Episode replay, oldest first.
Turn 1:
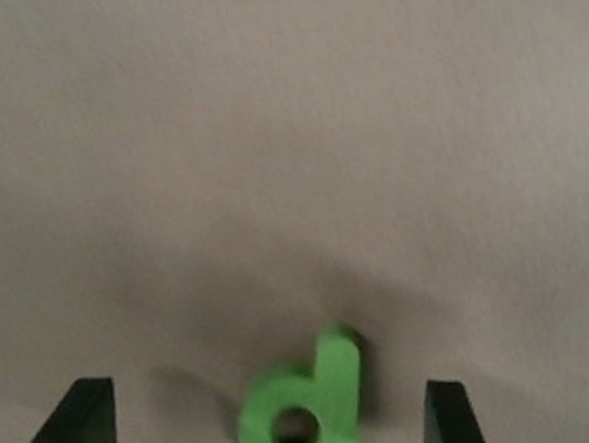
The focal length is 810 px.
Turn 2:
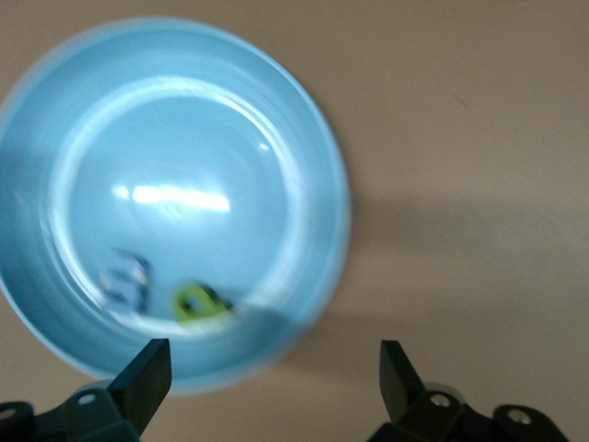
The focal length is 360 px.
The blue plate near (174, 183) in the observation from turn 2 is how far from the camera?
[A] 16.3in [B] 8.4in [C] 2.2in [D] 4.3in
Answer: [B]
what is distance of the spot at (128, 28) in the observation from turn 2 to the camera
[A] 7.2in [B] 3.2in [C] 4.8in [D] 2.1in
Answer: [A]
